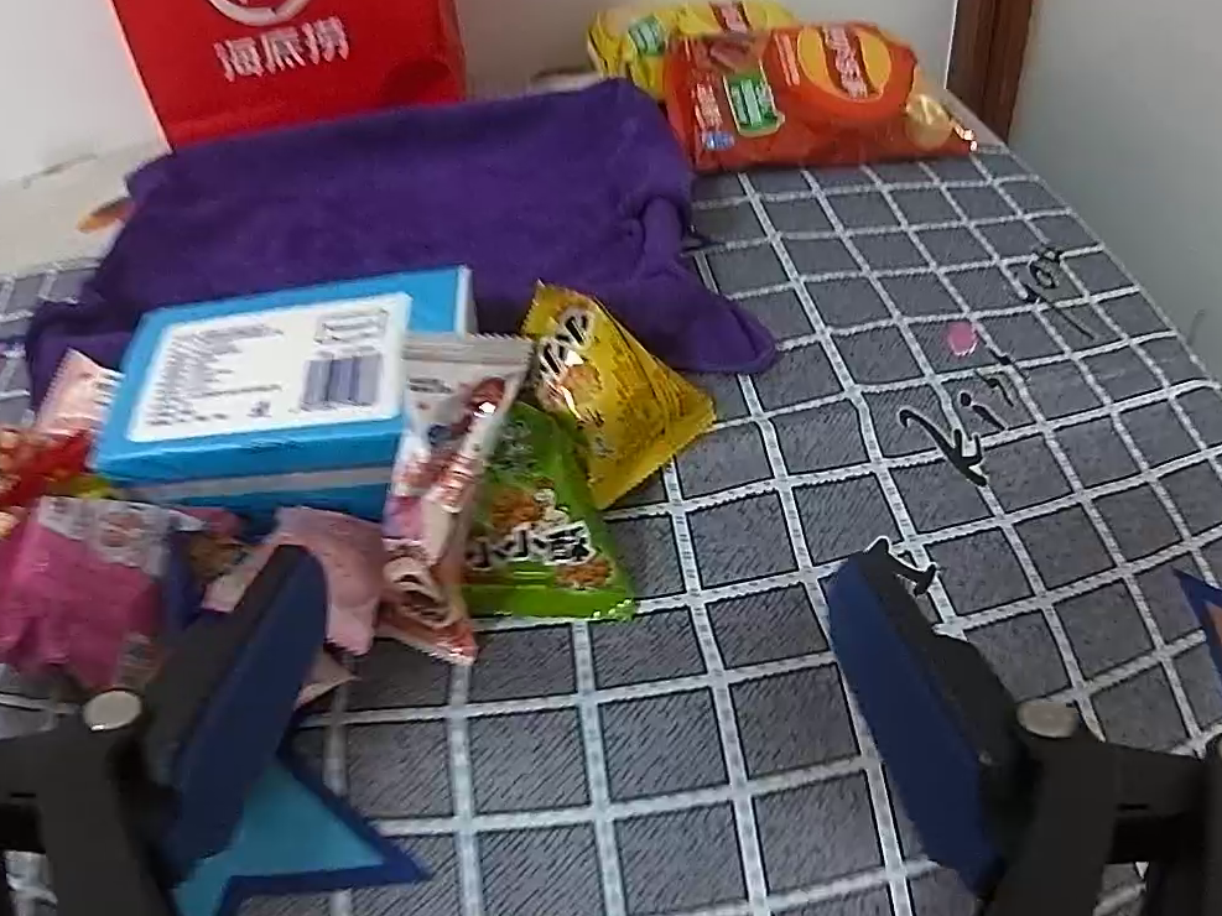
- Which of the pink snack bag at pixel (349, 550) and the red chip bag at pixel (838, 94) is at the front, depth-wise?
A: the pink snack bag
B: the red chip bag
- A: the pink snack bag
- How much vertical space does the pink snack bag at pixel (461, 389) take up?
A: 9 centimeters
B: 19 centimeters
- A: 9 centimeters
